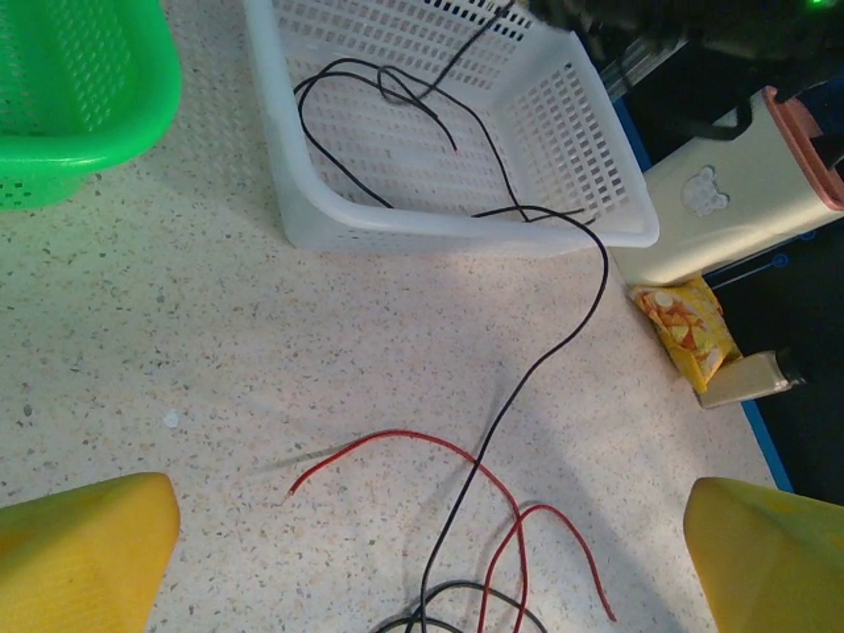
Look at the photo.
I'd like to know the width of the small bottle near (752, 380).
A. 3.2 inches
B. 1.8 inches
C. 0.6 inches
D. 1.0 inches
B. 1.8 inches

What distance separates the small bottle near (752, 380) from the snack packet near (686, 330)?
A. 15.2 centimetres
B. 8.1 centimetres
B. 8.1 centimetres

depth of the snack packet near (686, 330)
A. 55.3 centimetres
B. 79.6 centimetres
A. 55.3 centimetres

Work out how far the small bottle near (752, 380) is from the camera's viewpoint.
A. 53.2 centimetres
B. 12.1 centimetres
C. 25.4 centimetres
A. 53.2 centimetres

